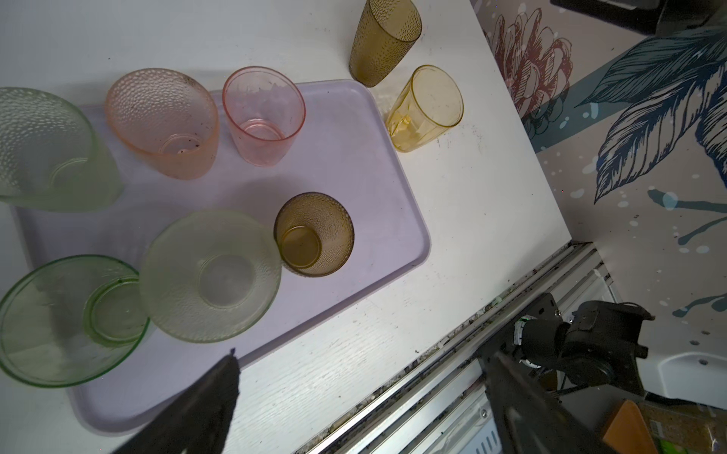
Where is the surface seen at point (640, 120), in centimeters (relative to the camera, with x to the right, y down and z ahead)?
(48.3, -16.3, 44.4)

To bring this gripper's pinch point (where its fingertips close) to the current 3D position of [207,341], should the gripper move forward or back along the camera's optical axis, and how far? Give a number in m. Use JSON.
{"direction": "forward", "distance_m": 0.061}

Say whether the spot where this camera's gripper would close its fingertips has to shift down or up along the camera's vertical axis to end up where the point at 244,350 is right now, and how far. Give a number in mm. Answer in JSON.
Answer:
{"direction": "down", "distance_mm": 70}

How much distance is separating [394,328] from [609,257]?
535mm

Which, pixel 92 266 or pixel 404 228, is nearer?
pixel 92 266

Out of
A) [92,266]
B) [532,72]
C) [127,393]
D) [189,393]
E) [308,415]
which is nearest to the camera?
[189,393]

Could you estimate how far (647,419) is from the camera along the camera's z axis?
468 mm

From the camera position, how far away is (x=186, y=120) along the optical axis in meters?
0.259

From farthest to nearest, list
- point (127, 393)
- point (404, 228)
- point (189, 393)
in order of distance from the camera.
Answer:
point (404, 228) → point (127, 393) → point (189, 393)

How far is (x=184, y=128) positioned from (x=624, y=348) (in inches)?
20.13

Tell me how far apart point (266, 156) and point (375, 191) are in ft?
0.494

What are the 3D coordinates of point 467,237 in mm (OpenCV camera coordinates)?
(170, 24, 416)

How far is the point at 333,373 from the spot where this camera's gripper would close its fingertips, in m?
0.226

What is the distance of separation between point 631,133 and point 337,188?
21.22 inches

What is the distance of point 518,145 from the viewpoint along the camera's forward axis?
52.7 cm

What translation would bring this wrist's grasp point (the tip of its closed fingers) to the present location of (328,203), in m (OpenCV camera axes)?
(-0.033, -0.067, 0.160)

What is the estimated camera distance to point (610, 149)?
1.608ft

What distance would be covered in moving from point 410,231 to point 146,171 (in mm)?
313

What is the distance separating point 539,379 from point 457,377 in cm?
16.3

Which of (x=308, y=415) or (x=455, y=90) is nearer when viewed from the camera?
(x=308, y=415)

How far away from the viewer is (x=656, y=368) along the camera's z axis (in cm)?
25.6

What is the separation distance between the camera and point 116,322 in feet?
0.725

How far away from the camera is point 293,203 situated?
0.773ft

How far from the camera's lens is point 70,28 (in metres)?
0.258

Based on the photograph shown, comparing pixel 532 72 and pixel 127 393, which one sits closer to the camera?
pixel 127 393

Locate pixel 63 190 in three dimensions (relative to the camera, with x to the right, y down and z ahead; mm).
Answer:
(-203, -19, 173)

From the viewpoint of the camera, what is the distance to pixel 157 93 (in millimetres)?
222
